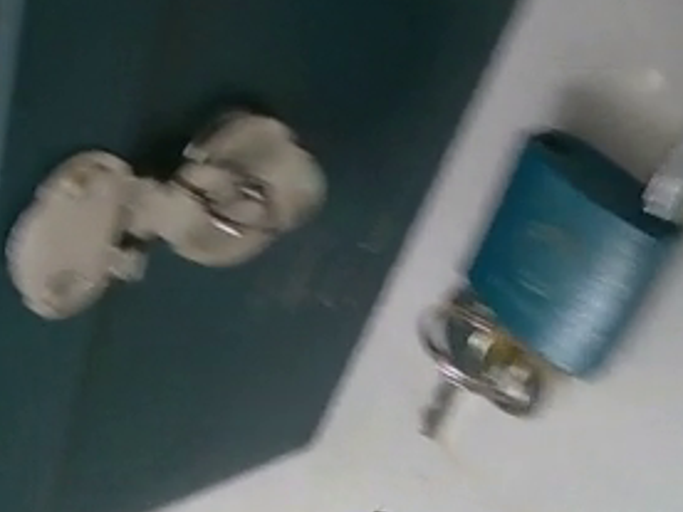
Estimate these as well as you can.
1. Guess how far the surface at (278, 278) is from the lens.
14.3cm
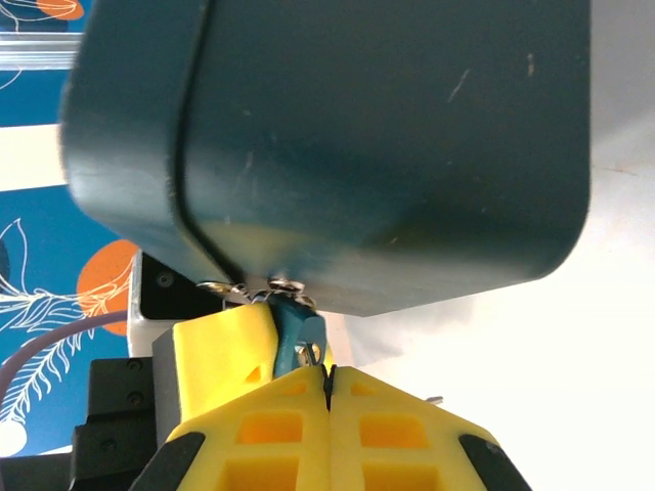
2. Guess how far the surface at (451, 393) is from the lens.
22.8cm
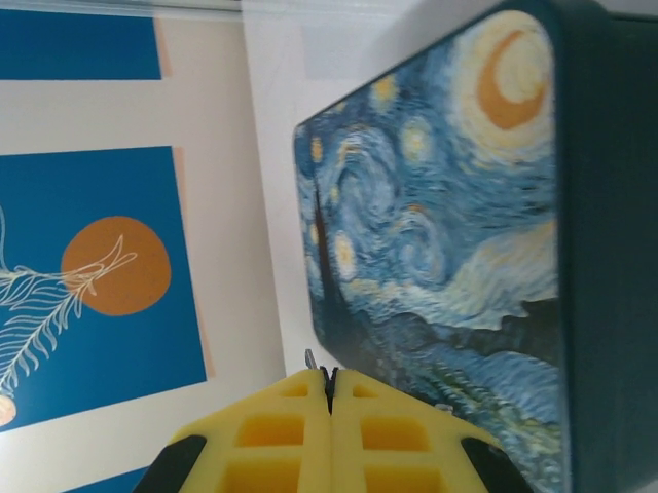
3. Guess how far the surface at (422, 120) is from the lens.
12.4cm
